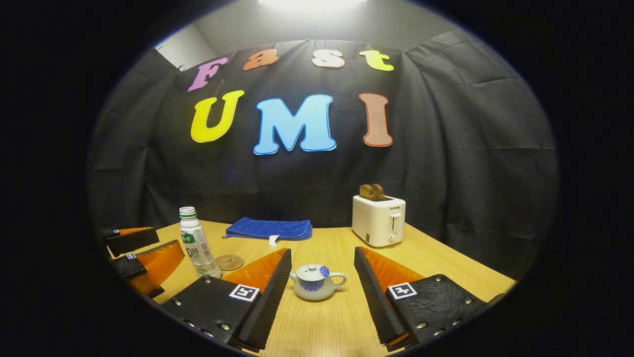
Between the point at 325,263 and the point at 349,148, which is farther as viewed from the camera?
the point at 349,148

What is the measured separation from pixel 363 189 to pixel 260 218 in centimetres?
46.1

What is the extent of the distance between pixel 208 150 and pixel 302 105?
48.8 centimetres

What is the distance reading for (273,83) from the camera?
603 mm

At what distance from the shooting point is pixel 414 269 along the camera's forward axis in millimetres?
264

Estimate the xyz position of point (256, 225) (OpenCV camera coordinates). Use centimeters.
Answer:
(-25.3, 19.6, 59.5)

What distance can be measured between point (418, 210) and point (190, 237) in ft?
2.66

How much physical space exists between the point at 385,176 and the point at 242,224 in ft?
2.19

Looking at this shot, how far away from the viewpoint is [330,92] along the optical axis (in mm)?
623

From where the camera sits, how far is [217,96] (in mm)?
582

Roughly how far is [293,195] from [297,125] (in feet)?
1.08

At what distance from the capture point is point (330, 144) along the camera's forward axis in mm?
626

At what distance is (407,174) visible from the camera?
2.177 feet

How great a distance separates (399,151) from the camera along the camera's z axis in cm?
66.2

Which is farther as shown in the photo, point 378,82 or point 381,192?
point 378,82

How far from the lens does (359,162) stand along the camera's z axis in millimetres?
654

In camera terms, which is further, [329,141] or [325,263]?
[329,141]

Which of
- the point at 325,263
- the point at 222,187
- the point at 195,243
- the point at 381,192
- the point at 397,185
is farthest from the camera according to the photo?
the point at 397,185

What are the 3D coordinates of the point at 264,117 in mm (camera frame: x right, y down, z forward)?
(-227, -321, 597)

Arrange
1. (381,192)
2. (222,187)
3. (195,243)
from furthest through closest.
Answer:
1. (222,187)
2. (381,192)
3. (195,243)

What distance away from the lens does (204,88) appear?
57.6 cm

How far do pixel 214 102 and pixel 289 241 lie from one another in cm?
82.3

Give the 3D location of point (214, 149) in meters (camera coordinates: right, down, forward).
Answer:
(-0.471, -0.174, 0.592)
